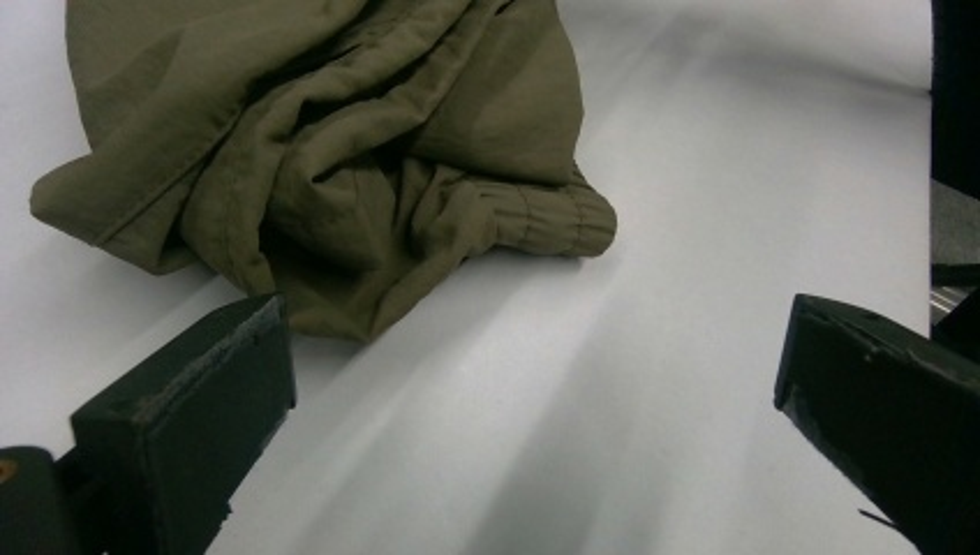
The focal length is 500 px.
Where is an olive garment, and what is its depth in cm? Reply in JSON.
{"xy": [331, 137], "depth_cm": 10.5}
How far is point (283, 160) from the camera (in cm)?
10.2
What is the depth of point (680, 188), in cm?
20.6
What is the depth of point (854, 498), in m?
0.141
